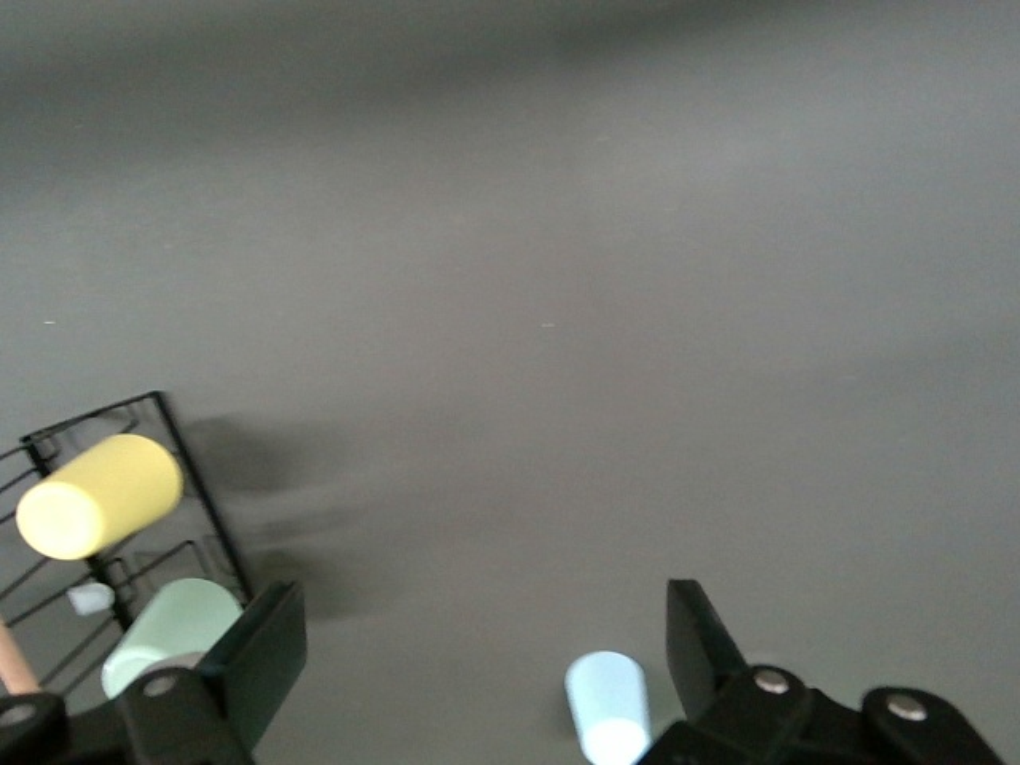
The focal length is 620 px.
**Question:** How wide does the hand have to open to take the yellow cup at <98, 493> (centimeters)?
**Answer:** Just about 6.8 cm.

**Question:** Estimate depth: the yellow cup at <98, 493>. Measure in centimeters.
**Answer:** Somewhere near 42.2 cm.

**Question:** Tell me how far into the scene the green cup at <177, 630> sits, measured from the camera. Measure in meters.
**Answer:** The camera is 0.462 m from the green cup at <177, 630>.

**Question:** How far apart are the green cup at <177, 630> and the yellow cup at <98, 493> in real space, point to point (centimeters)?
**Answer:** Estimated: 12.2 cm.

